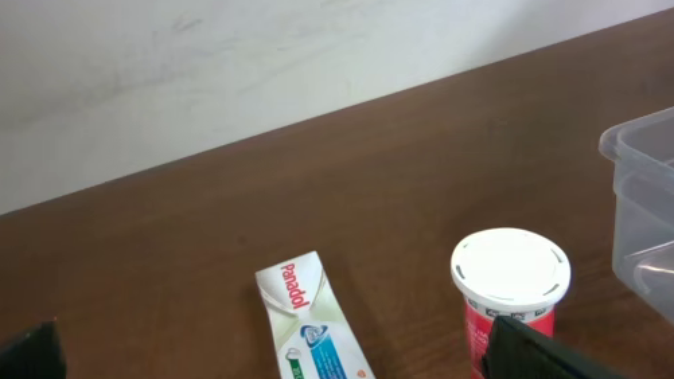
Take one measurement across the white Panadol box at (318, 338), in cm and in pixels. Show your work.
Real size ≈ 4.7 cm
Endpoints: (278, 353), (349, 328)
Size in pixels = sqrt((349 - 278)^2 + (353 - 328)^2) = 75 px
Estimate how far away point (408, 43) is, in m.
0.591
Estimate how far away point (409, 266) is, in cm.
33.8
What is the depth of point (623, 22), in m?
0.603
